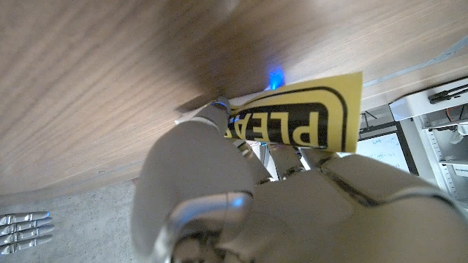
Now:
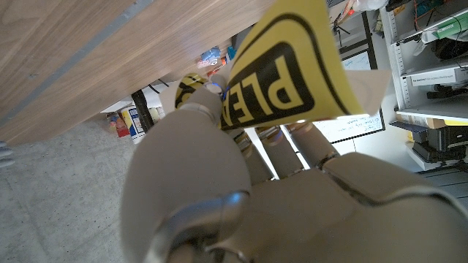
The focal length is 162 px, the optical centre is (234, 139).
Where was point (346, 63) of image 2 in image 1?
[373, 141]
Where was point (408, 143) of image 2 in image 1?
out of view
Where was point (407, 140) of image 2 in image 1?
out of view
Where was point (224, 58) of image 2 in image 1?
hidden
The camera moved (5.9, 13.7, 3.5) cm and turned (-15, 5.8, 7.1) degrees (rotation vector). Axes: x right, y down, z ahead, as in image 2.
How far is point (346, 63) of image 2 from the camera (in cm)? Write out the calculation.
In image 1: (373, 141)
Lens distortion: small, but non-square pixels can throw off triangulation
Estimated depth ≈ 162.7 cm
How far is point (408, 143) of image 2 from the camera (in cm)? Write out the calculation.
In image 1: out of view, so can't triangulate
Estimated depth ≈ 179.9 cm
